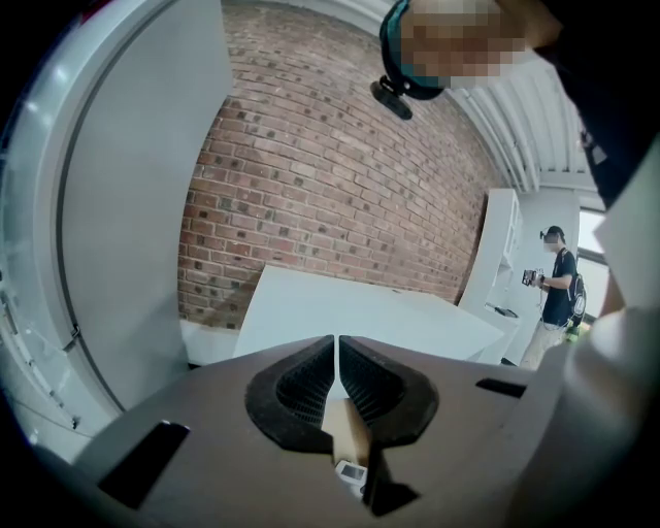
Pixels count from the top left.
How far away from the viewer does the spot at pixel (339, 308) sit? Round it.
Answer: Roughly 46 cm
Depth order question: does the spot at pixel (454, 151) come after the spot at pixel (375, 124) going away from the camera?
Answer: Yes
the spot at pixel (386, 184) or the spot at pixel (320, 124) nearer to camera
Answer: The spot at pixel (320, 124)
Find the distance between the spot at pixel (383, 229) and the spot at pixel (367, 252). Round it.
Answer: Roughly 15 cm
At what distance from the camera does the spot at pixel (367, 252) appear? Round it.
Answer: Roughly 83 cm
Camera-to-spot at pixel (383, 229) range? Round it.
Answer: Roughly 83 cm
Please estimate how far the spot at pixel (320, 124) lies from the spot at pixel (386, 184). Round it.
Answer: Roughly 45 cm
